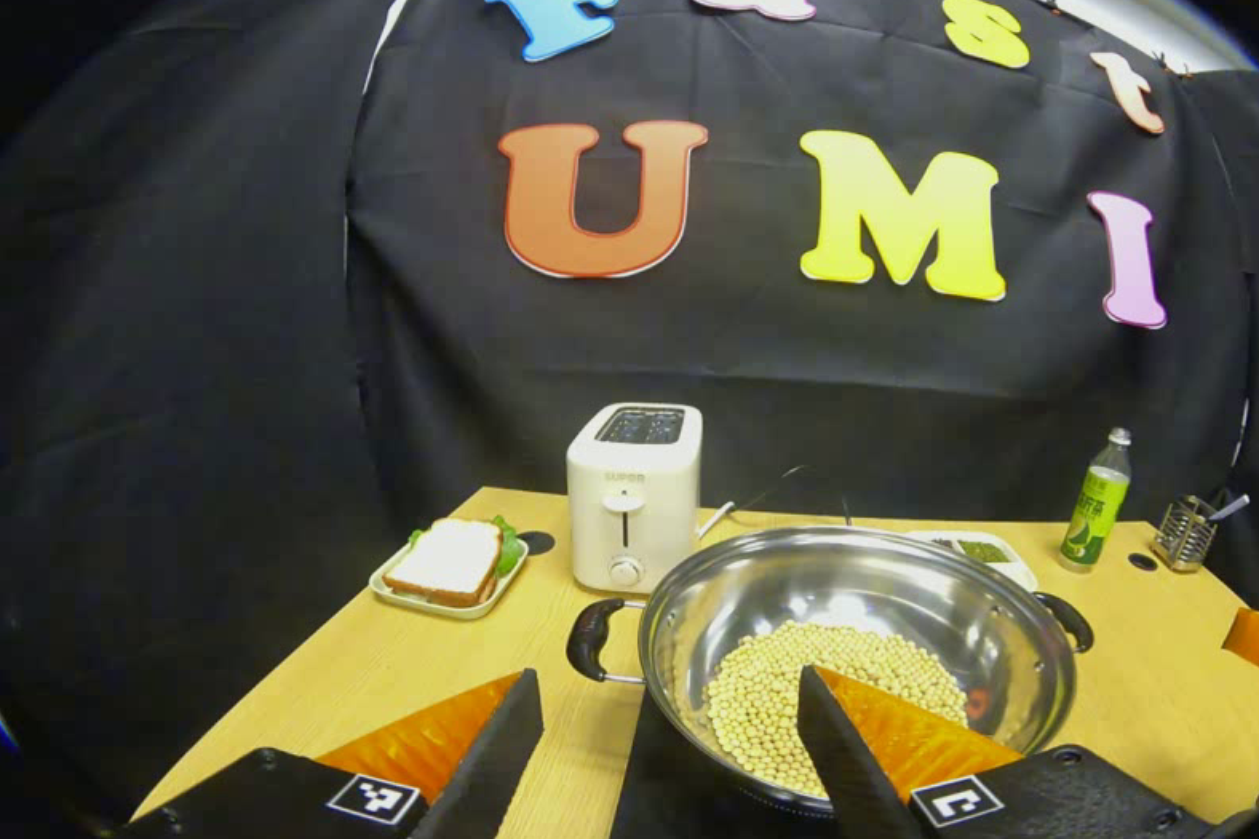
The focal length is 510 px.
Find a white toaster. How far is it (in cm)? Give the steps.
Location: (635, 454)
Opposite edges: (569, 497), (699, 497)
Apparent size = 699 − 569 = 130 px
Real size ≈ 11.6 cm
Depth = focal length × real size / apparent size = 510 × 11.6 / 130 = 45.5 cm
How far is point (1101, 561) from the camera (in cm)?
52.5
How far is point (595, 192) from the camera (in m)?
0.635
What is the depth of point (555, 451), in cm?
75.7
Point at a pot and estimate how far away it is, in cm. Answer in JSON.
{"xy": [826, 574], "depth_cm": 37.9}
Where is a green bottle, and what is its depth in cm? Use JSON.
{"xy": [1104, 489], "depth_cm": 46.4}
